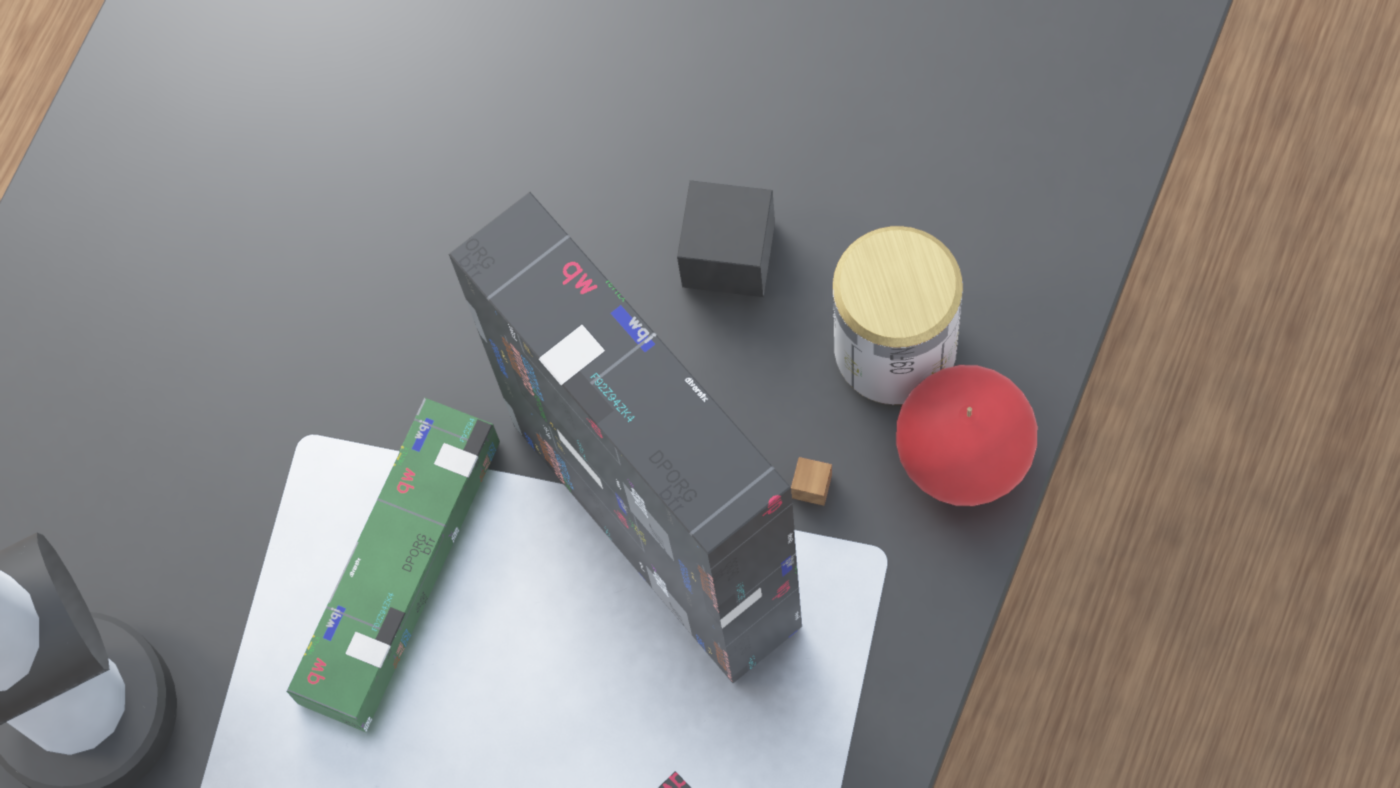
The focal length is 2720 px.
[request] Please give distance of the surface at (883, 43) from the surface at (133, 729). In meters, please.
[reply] 0.63
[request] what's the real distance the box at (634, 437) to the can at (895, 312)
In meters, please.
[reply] 0.25
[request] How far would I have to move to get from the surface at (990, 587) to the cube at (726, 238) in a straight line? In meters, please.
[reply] 0.26
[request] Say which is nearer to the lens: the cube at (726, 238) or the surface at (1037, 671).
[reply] cube at (726, 238)
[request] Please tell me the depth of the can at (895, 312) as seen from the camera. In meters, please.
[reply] 1.55
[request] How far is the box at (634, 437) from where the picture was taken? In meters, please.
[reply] 1.35
